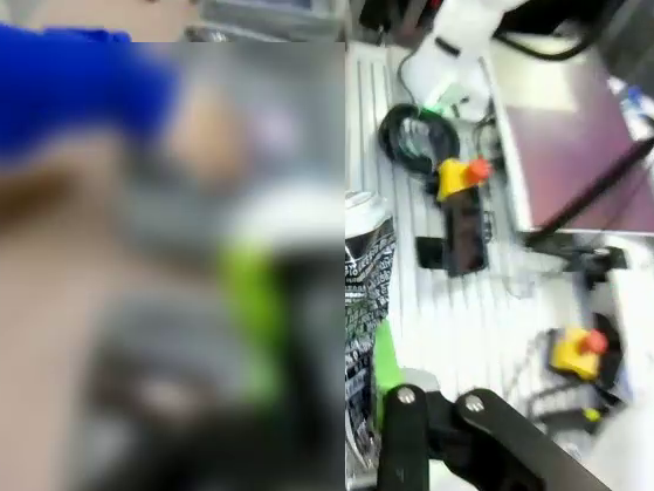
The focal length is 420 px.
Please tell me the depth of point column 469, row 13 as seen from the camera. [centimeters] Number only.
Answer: 66.3
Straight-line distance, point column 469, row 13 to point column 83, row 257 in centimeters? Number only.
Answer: 72.6
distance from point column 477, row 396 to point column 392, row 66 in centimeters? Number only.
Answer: 92.1
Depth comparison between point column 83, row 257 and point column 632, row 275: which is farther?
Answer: point column 632, row 275
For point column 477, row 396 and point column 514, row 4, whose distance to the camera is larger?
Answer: point column 514, row 4
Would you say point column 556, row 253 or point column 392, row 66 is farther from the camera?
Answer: point column 392, row 66
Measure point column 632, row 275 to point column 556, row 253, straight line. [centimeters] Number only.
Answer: 16.7
